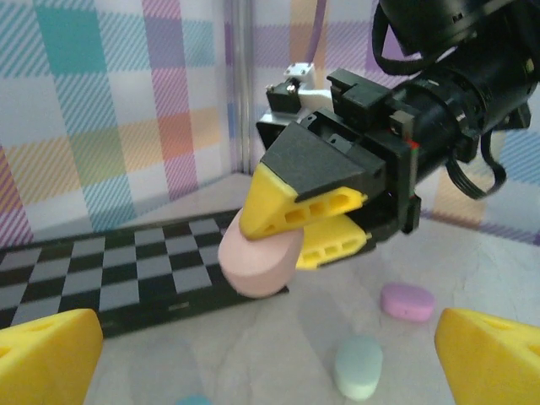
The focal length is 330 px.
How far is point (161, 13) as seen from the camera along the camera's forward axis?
0.601 metres

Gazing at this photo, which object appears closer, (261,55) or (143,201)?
(143,201)

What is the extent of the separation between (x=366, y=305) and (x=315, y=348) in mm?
96

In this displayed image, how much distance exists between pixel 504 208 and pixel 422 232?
0.181 m

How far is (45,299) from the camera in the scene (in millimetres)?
354

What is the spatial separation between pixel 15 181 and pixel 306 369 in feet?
1.523

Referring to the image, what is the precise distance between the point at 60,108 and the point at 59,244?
20.6 cm

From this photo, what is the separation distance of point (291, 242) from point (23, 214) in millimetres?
484

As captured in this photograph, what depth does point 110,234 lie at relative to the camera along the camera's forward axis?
482mm

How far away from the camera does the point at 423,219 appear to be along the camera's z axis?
0.611m

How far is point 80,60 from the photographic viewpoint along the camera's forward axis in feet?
1.652

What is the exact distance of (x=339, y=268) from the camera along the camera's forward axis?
0.475m

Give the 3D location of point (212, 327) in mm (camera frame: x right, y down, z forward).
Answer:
(-60, 140, 373)

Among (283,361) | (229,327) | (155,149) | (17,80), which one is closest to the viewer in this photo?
(283,361)

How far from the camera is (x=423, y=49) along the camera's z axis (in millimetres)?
198

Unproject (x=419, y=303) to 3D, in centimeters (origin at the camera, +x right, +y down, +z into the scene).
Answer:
(17.5, 11.3, 37.2)

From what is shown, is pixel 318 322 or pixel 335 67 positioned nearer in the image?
pixel 318 322

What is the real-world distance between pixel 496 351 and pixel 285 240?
11.2 cm

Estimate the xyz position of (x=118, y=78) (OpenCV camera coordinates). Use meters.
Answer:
(-0.250, -0.214, 0.561)

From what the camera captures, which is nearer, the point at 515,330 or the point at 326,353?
the point at 515,330

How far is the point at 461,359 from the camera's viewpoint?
82mm

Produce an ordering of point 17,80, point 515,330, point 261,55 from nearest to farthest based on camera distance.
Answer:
point 515,330 → point 17,80 → point 261,55

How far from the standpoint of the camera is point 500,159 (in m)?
0.585
